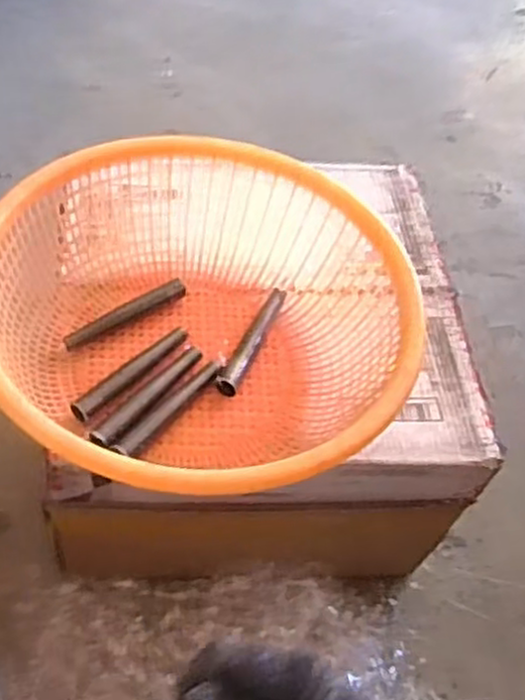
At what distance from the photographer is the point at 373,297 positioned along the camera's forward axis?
75.6 centimetres

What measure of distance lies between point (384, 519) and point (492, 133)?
1009 millimetres

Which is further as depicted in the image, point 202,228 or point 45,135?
point 45,135

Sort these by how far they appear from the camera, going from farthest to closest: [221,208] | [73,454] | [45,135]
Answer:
[45,135] > [221,208] > [73,454]

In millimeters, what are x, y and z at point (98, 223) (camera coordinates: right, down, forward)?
(-180, -135, 798)

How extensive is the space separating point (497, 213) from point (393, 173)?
518 mm

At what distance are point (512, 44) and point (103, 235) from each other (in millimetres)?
1341

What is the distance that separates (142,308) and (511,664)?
61.5cm

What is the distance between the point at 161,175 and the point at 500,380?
0.677m

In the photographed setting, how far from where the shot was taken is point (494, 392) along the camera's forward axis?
48.34 inches

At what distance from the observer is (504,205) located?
1.438 metres

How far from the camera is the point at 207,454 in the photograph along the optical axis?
2.308 ft

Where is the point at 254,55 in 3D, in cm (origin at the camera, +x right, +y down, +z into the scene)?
(-2.7, -62.2, 164.4)

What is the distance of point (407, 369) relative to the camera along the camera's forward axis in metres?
0.646

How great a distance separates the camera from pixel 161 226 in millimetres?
832

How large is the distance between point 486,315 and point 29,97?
93.8 cm

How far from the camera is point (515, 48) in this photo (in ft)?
5.849

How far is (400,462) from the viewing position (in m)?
0.734

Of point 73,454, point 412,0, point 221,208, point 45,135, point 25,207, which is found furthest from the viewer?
point 412,0

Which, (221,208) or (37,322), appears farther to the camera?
(221,208)

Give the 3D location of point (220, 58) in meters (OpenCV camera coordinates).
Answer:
(-0.096, -0.606, 1.606)

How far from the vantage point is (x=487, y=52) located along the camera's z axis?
1758 millimetres

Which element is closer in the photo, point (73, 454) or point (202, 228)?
point (73, 454)
